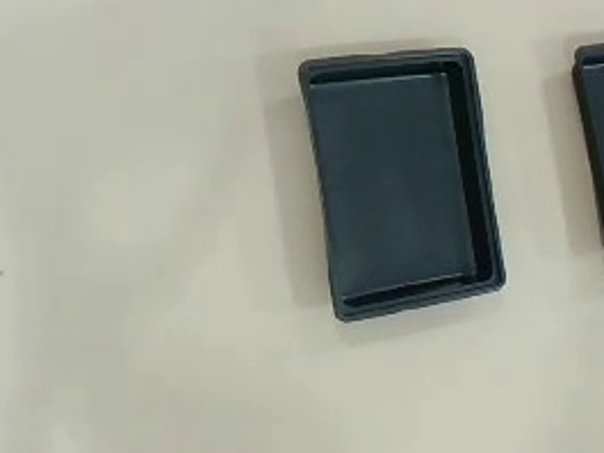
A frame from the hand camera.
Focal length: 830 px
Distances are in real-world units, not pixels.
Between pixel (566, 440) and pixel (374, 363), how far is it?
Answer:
191 millimeters
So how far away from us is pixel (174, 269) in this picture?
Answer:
593 millimeters
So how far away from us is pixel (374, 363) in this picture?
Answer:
626 millimeters
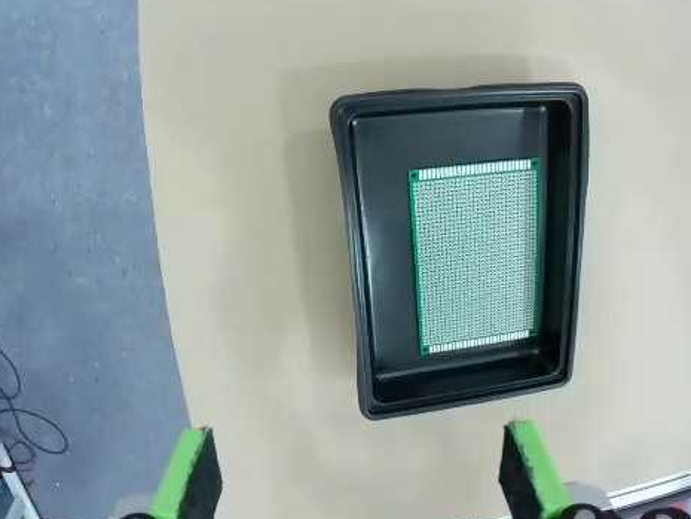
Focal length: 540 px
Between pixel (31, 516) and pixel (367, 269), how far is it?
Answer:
1783 millimeters
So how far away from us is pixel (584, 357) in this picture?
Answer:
357 millimeters
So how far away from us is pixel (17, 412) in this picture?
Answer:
1326 millimeters
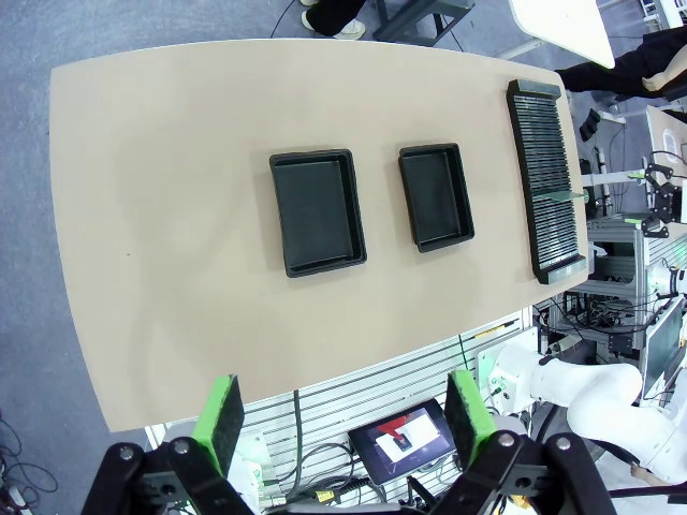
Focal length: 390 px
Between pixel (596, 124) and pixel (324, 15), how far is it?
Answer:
2212 millimeters
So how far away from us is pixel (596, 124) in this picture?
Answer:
2327 millimeters
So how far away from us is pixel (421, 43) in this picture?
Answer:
1695 millimeters
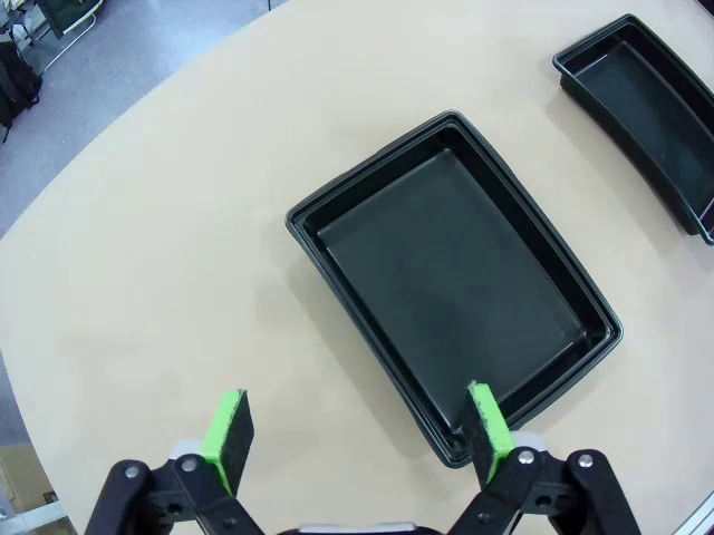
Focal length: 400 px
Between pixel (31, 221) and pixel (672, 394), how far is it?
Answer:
603 millimeters
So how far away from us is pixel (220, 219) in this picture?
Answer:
290 millimeters
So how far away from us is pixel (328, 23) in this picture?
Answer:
313 millimeters
